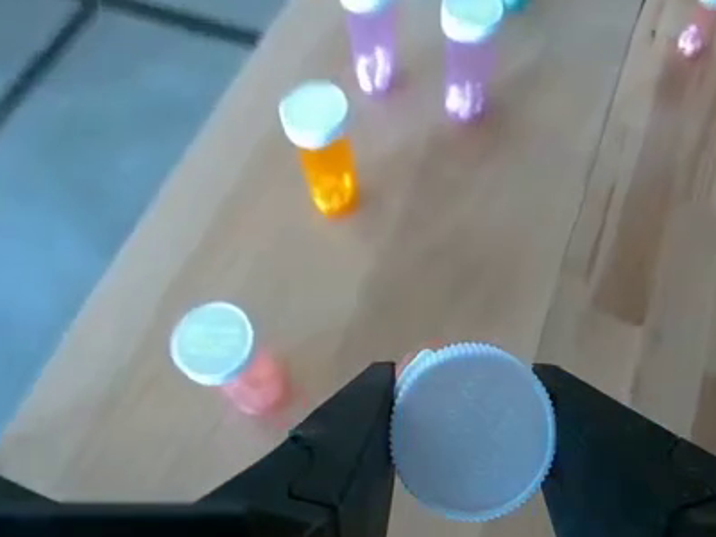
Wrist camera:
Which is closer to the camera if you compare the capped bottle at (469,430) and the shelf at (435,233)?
the capped bottle
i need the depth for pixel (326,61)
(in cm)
approximately 32.3 centimeters
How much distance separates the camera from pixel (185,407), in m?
approximately 0.246 meters
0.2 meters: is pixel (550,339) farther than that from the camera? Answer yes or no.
yes
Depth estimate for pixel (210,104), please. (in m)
approximately 1.607 meters
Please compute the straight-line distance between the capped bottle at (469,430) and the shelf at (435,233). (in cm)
approximately 18.4 centimeters
